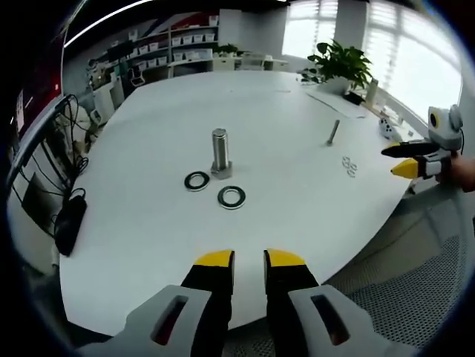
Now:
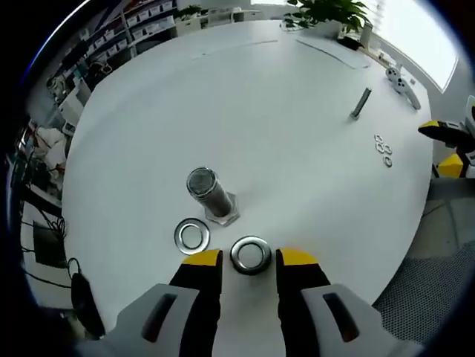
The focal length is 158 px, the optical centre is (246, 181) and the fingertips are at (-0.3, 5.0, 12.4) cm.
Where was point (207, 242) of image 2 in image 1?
[206, 186]
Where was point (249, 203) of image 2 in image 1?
[239, 171]
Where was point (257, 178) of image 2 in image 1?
[247, 161]
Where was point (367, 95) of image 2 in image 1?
[336, 125]
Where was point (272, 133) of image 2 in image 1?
[264, 144]
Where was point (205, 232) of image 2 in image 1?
[206, 180]
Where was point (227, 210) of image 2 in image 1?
[225, 167]
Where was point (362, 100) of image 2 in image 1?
[333, 129]
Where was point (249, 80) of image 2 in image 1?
[260, 114]
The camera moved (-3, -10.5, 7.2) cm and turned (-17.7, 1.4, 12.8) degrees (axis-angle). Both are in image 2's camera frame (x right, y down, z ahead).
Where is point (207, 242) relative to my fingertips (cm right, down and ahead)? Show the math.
Same point in image 1: (206, 186)
Lens distortion: small
With the camera's turn undone = (206, 186) rotated by (17.7, -1.4, -12.8) degrees = (197, 146)
Shift in y = 146 - 242 = -96 px
Pixels from centre = 146 - 181 = -35 px
Depth = (focal length × move down - pixels from centre × move ahead) / shift = (158 × (-10.5) - (-35) × 7.2) / (-96) = (-1659 - (-252)) / (-96) = -1407 / (-96) = 14.7 cm
Right of the camera ≈ -3.9 cm
Down from the camera ≈ 6.2 cm
Offset = (right, down, depth) - fingertips = (-3.9, 6.2, 14.7) - (-0.3, 5.0, 12.4) = (-3.6, 1.2, 2.3) cm
Would closing now pinch that exact spot? no
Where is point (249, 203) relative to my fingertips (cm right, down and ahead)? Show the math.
Same point in image 1: (239, 171)
Lens distortion: small
With the camera's turn undone = (239, 171) rotated by (17.7, -1.4, -12.8) degrees = (227, 122)
Shift in y = 122 - 203 = -81 px
Pixels from centre = 122 - 181 = -59 px
Depth = (focal length × move down - pixels from centre × move ahead) / shift = (158 × (-10.5) - (-59) × 7.2) / (-81) = (-1659 - (-424.8)) / (-81) = -1234.2 / (-81) = 15.2 cm
Right of the camera = (x - centre x) × depth / focal length = (249 - 246) × 15.2 / 158 = 0.3 cm
Down from the camera = (y - centre y) × depth / focal length = (203 - 181) × 15.2 / 158 = 2.1 cm
Offset = (right, down, depth) - fingertips = (0.3, 2.1, 15.2) - (-0.3, 5.0, 12.4) = (0.6, -2.9, 2.8) cm
Would closing now pinch that exact spot? no
